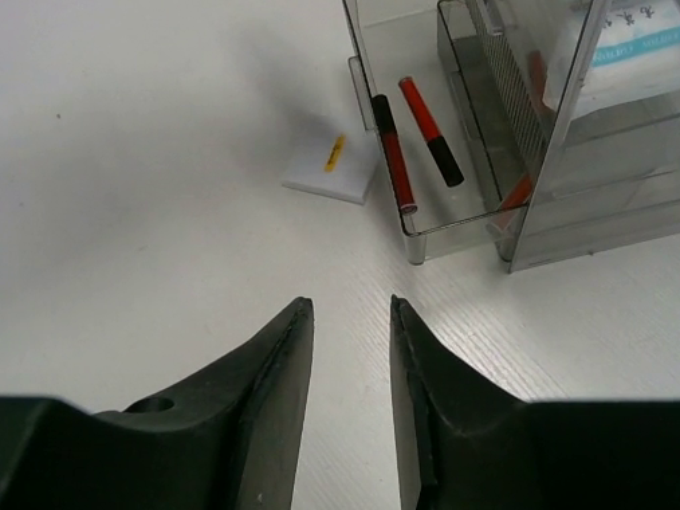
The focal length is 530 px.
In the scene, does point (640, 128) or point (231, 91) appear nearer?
point (640, 128)

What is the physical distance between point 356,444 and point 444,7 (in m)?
0.374

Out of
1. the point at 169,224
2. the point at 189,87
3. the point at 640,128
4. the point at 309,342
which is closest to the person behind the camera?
the point at 309,342

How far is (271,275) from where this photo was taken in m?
0.438

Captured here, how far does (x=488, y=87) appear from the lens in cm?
45.7

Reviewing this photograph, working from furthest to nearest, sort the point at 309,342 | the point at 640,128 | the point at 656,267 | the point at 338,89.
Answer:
1. the point at 338,89
2. the point at 656,267
3. the point at 640,128
4. the point at 309,342

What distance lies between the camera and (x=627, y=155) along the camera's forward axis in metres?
0.277

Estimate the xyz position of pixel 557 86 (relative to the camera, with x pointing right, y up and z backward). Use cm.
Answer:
(12.4, 9.6, -29.1)

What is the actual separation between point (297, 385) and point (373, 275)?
30.7 cm

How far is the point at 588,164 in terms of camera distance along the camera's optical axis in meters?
0.280

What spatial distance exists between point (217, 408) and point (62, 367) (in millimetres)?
423

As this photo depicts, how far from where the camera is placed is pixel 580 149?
0.265 meters

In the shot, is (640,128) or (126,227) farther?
(126,227)

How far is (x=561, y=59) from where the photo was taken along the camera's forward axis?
0.978ft

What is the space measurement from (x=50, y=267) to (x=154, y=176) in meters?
0.121

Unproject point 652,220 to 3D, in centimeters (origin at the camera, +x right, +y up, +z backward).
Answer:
(22.5, 2.5, -36.2)

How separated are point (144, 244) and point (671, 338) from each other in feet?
1.413

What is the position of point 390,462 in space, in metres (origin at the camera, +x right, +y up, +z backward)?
(0.036, -0.144, -0.363)

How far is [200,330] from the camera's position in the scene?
16.88 inches

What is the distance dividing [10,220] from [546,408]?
1.891ft

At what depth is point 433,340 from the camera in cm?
11.0

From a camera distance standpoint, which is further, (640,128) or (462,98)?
(462,98)

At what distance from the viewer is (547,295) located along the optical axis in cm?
39.1
